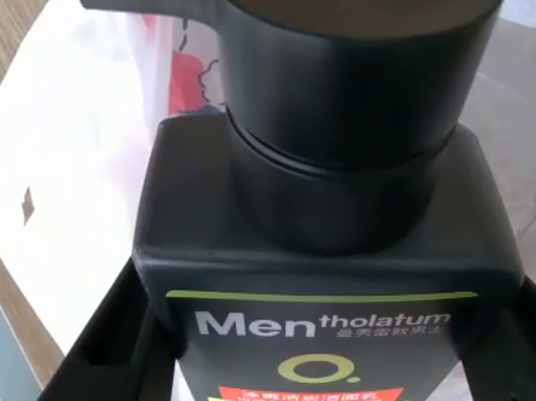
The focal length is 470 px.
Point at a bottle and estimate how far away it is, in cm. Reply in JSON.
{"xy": [324, 255], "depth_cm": 7.7}
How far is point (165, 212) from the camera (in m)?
0.082
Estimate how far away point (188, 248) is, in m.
0.078
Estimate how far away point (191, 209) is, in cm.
8.3
